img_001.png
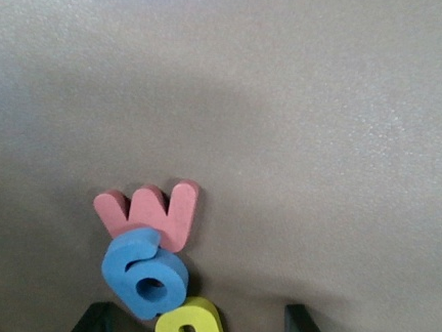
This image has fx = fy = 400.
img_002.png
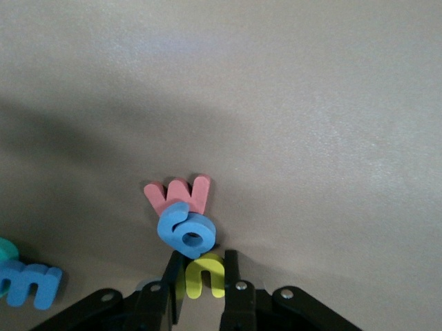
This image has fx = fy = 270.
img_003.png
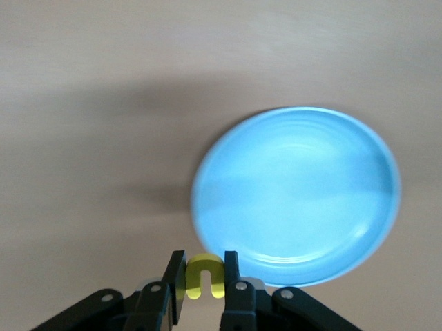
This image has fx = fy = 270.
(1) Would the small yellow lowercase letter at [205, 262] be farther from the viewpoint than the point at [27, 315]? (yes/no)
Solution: No.
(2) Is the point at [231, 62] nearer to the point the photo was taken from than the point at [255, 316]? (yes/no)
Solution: No.
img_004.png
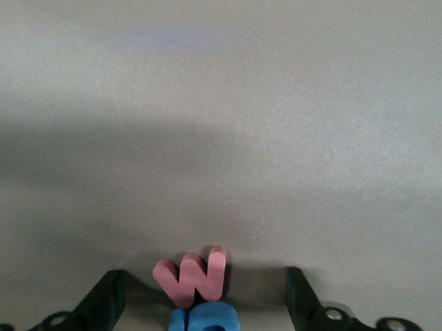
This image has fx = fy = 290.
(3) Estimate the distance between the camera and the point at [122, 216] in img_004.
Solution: 14.4 cm.
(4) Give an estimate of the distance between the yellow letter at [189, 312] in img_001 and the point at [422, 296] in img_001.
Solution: 8.6 cm.
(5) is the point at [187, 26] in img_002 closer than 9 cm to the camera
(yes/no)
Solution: No.
